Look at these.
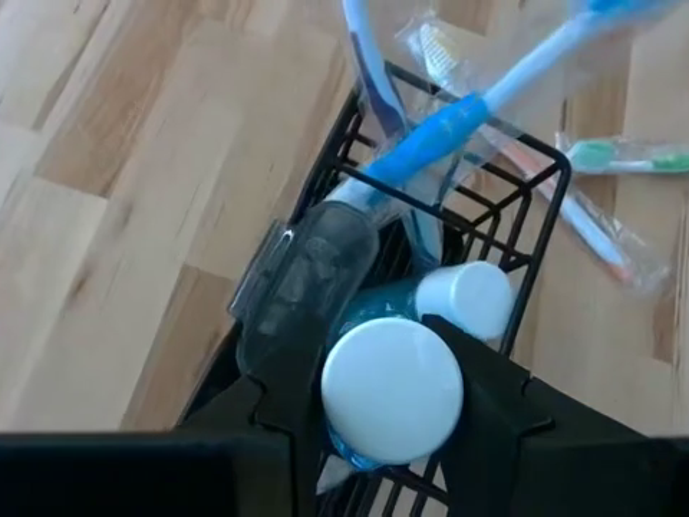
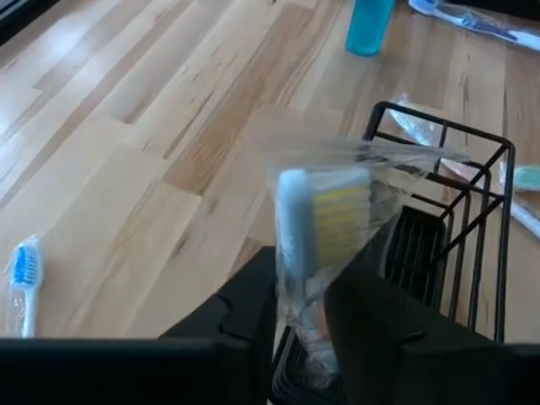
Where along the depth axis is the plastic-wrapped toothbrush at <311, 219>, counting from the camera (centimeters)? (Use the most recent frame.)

I'd estimate 8.2 centimeters.

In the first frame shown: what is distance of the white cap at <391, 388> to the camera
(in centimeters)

Its depth is about 7.2 centimeters.

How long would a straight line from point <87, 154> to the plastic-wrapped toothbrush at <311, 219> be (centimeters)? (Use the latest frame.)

Somewhere around 27.4 centimeters.

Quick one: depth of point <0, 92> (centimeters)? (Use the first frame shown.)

Maybe 22.2 centimeters.

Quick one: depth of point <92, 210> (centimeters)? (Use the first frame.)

About 21.7 centimeters.

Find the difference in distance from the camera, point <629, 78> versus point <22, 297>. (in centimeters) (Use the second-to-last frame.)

Point <629, 78> is farther by 10.4 centimeters.

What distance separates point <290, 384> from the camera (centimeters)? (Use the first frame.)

It's 7.1 centimeters away.

